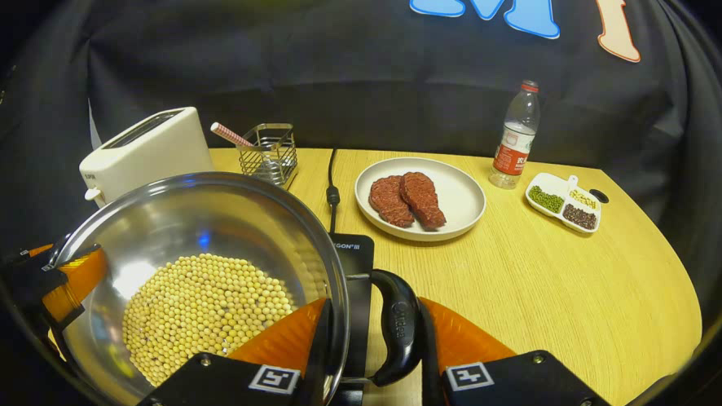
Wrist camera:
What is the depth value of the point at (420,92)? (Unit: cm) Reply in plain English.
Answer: The point at (420,92) has a depth from the camera of 48 centimeters.
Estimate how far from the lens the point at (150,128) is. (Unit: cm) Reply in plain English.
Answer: The point at (150,128) has a depth from the camera of 24 centimeters.
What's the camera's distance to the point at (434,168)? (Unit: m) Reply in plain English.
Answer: Looking through the camera, the point at (434,168) is about 0.46 meters away.
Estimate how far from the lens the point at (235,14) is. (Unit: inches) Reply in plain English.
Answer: The estimated depth of the point at (235,14) from the camera is 13 inches.
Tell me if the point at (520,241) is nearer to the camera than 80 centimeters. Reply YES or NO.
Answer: YES
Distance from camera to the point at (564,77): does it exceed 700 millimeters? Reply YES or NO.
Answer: NO
